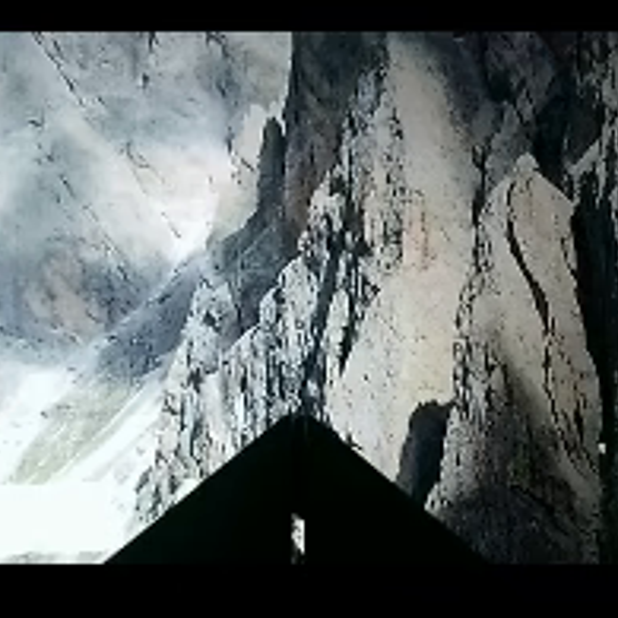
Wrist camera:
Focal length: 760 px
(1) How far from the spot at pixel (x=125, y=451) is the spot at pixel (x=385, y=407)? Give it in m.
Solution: 0.167m.
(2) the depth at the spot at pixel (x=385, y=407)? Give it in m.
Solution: 0.497m.
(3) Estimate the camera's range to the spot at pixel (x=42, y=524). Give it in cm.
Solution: 44.6cm.
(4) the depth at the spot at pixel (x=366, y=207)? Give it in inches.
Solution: 20.1in.
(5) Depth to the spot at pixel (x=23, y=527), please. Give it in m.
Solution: 0.443m.
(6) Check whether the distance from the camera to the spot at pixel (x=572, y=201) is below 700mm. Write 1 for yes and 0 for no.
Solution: 1
